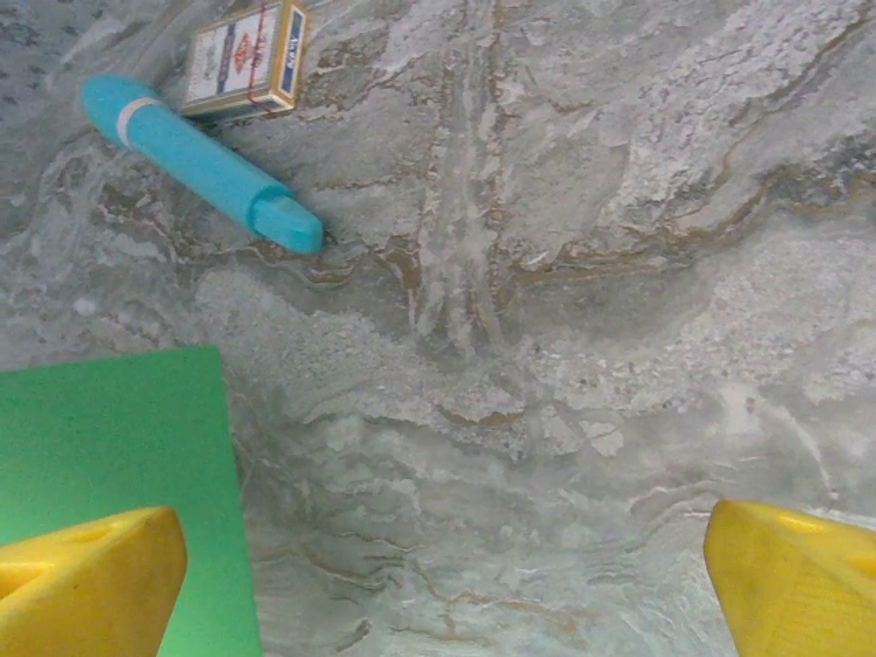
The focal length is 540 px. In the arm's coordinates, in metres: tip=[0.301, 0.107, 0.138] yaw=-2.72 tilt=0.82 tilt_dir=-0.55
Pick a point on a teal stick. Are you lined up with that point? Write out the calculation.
Teal stick: pixel (199, 164)
Where the gripper would land if lowered vertically: (619, 481)
Gap right in the image ≈ -0.204 m
Gap up in the image ≈ 0.170 m
Image right, in the arm's axes = (cos(yaw), sin(yaw)) = (cos(-2.72), sin(-2.72)) = (-0.912, -0.409)
Image up, in the arm's axes = (-sin(yaw), cos(yaw)) = (0.409, -0.912)
Move = gap right × image right + gap up × image up = -0.204 × (-0.912, -0.409) + 0.170 × (0.409, -0.912) = (0.256, -0.072) m
New position = tip + move = (0.301, 0.107) + (0.256, -0.072) = (0.557, 0.035) m
Distance to move = √(0.256² + (-0.072)²) = 0.266 m
Lined up (within 0.02 m)? 0.266 ≥ 0.02, so no
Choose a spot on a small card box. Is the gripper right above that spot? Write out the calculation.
Small card box: pixel (247, 58)
Where the gripper would land if lowered vertically: (619, 481)
Gap right in the image ≈ -0.185 m
Gap up in the image ≈ 0.240 m
Image right, in the arm's axes = (cos(yaw), sin(yaw)) = (cos(-2.72), sin(-2.72)) = (-0.912, -0.409)
Image up, in the arm's axes = (-sin(yaw), cos(yaw)) = (0.409, -0.912)
Move = gap right × image right + gap up × image up = -0.185 × (-0.912, -0.409) + 0.240 × (0.409, -0.912) = (0.267, -0.143) m
New position = tip + move = (0.301, 0.107) + (0.267, -0.143) = (0.568, -0.036) m
Distance to move = √(0.267² + (-0.143)²) = 0.303 m
Lined up (within 0.02 m)? 0.303 ≥ 0.02, so no
